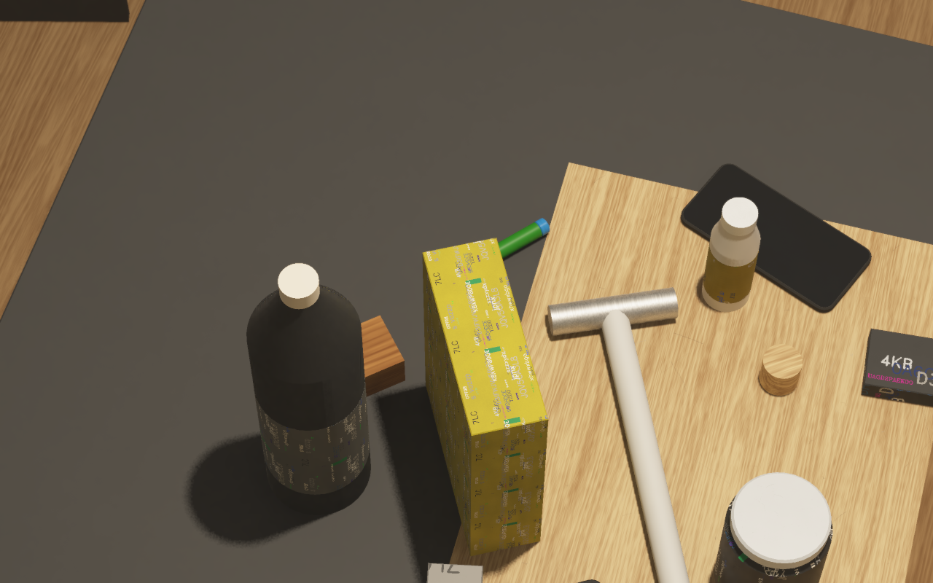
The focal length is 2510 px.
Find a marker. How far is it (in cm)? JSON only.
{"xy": [523, 237], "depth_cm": 221.2}
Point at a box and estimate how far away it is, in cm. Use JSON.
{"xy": [484, 396], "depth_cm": 189.8}
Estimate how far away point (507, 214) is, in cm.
224.2
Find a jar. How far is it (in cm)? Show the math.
Location: (775, 533)
Edges: (723, 527), (832, 527)
Span in the image = 832 - 723 = 109 px
True span ~ 8.5 cm
Distance from the camera = focal length * true span / span in the image = 2510 * 8.5 / 109 = 195.7 cm
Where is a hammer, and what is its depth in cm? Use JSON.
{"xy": [634, 406], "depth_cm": 211.5}
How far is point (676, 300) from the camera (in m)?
2.166
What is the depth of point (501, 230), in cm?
223.4
